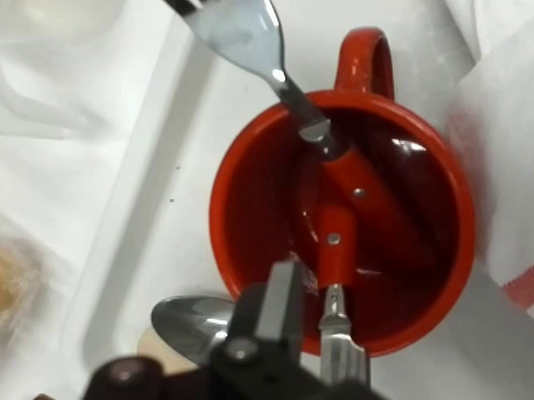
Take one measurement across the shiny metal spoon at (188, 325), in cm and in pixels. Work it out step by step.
Real size: about 2.7 cm
Edge pixels: (181, 354), (197, 295)
Apparent size = sqrt((197 - 181)^2 + (354 - 295)^2) = 61 px
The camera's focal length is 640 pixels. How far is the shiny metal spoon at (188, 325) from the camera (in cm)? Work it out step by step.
Distance = focal length * real size / apparent size = 640 * 2.7 / 61 = 28.3 cm
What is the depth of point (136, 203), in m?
0.29
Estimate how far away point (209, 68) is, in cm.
29.4
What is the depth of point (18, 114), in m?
0.32
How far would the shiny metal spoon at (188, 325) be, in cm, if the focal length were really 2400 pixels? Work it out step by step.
Distance = focal length * real size / apparent size = 2400 * 2.7 / 61 = 106.2 cm
